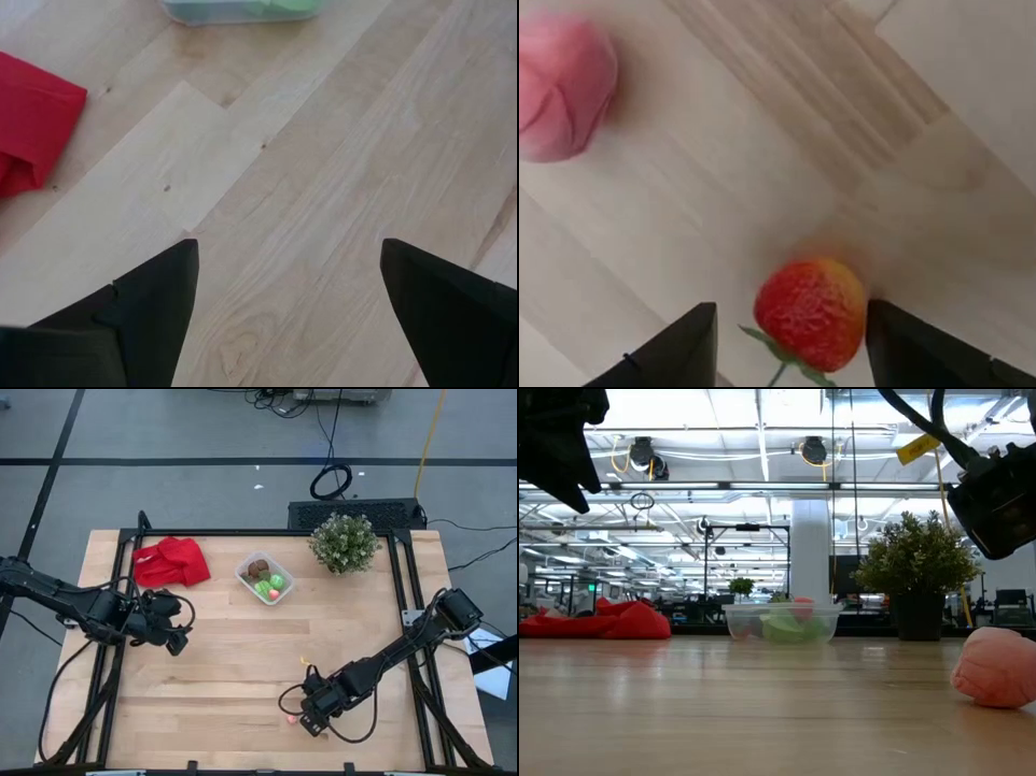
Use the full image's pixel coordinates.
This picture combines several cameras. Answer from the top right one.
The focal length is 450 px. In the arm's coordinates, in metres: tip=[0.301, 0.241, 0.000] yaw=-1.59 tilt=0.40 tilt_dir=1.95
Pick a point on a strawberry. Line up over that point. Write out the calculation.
Strawberry: at (812, 313)
Going straight down, the gripper lands at: (791, 319)
Gap right in the picture ≈ 0.007 m
Gap up in the picture ≈ 0.011 m
Picture right, in the arm's axes = (cos(yaw), sin(yaw)) = (cos(-1.59), sin(-1.59)) = (-0.019, -1.000)
Picture up, in the arm's axes = (-sin(yaw), cos(yaw)) = (1.000, -0.019)
Move = gap right × picture right + gap up × picture up = 0.007 × (-0.019, -1.000) + 0.011 × (1.000, -0.019) = (0.011, -0.007) m
Goal = tip + move = (0.301, 0.241) + (0.011, -0.007) = (0.312, 0.234) m
Distance to move = √(0.011² + (-0.007)²) = 0.013 m
Lined up before moving (within 0.02 m)? 0.013 < 0.02, so yes
